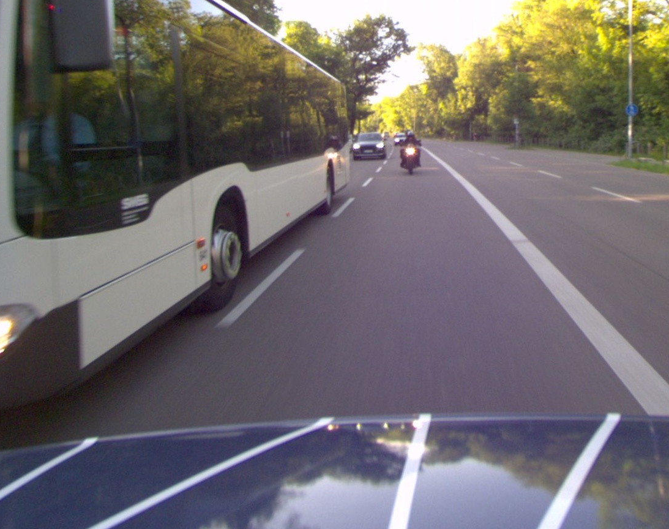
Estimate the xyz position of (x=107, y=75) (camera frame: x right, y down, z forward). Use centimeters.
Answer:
(-129, -110, 331)

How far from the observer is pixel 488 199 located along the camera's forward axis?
39.7ft

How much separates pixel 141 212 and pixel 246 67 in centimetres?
255

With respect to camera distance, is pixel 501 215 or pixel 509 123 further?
pixel 509 123

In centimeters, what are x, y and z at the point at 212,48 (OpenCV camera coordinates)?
(-111, -198, 508)

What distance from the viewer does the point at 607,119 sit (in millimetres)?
32163

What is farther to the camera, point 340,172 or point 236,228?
point 340,172

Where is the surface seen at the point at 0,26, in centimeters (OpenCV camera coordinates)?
(-154, -112, 272)

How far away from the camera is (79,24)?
280 cm

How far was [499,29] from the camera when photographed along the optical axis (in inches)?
2170

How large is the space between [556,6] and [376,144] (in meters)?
25.2

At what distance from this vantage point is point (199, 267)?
4776mm

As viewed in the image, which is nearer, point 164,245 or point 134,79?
point 134,79

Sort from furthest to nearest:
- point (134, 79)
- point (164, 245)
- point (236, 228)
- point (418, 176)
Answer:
1. point (418, 176)
2. point (236, 228)
3. point (164, 245)
4. point (134, 79)

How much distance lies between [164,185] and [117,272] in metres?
0.84

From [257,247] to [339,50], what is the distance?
5520 cm

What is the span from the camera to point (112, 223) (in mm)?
3701

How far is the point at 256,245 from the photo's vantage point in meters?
6.30

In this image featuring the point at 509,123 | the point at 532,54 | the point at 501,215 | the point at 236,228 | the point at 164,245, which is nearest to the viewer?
the point at 164,245

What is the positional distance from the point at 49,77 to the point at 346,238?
6.50m

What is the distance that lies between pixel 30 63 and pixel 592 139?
122ft

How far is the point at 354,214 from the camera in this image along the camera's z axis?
459 inches

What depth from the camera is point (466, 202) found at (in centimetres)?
1210
